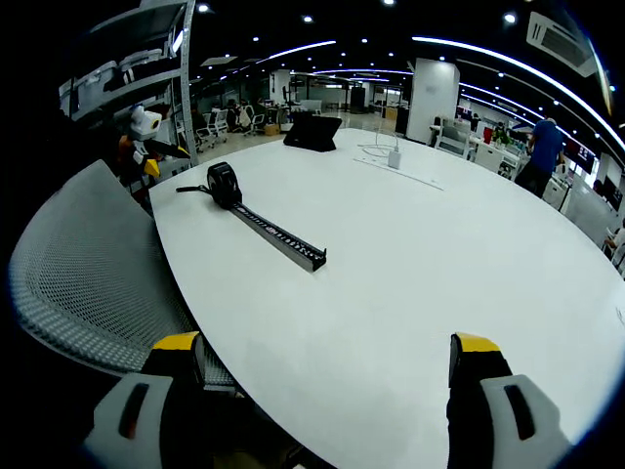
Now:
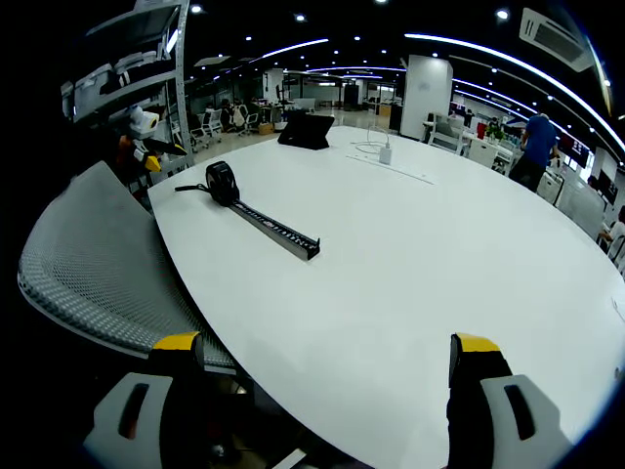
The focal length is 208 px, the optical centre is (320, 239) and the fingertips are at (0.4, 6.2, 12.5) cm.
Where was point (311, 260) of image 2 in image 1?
[316, 272]
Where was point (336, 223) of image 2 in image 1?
[343, 230]
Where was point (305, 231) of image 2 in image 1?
[310, 240]
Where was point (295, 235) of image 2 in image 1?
[299, 244]
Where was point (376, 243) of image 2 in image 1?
[385, 253]
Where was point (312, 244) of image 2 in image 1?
[318, 255]
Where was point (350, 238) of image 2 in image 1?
[357, 247]
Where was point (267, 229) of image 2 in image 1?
[269, 235]
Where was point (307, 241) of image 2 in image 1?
[312, 251]
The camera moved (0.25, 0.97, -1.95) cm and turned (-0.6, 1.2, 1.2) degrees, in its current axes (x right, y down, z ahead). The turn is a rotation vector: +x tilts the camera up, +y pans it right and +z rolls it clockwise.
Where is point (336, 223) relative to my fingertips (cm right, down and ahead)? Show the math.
Same point in image 1: (343, 230)
Lens distortion: small
Without the rotation = (343, 230) rotated by (0.6, -1.2, -1.2) degrees = (338, 227)
Parallax in y = 227 - 223 = 4 px, too small to triangulate
Estimated depth ≈ 35.5 cm
Right of the camera ≈ 2.7 cm
Down from the camera ≈ -2.9 cm
From the fingertips = (right, down, depth) - fingertips = (2.7, -2.9, 35.5) - (0.4, 6.2, 12.5) = (2.3, -9.1, 23.0) cm
Between the fingers? no
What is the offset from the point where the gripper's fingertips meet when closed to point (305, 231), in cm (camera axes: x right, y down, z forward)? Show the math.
Same point in image 1: (310, 240)
Lens distortion: small
Without the rotation = (310, 240) rotated by (0.6, -1.2, -1.2) degrees = (306, 238)
Parallax in y = 238 - 231 = 7 px, too small to triangulate
Estimated depth ≈ 34.0 cm
Right of the camera ≈ -2.6 cm
Down from the camera ≈ -1.5 cm
From the fingertips = (right, down, depth) - fingertips = (-2.6, -1.5, 34.0) - (0.4, 6.2, 12.5) = (-3.0, -7.7, 21.5) cm
Between the fingers? no
